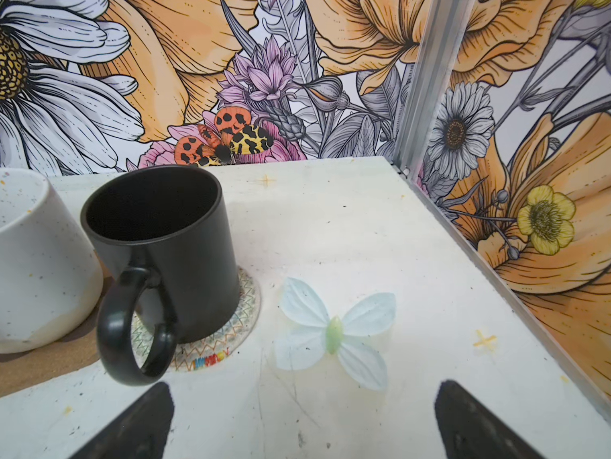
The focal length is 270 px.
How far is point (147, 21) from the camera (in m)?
0.32
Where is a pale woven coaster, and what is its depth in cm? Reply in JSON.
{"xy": [198, 354], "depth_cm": 20.0}
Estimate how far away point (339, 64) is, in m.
0.39
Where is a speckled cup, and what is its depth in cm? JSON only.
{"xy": [13, 269], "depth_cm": 15.5}
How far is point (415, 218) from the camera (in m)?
0.34
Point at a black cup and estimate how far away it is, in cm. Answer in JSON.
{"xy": [153, 219], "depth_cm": 20.6}
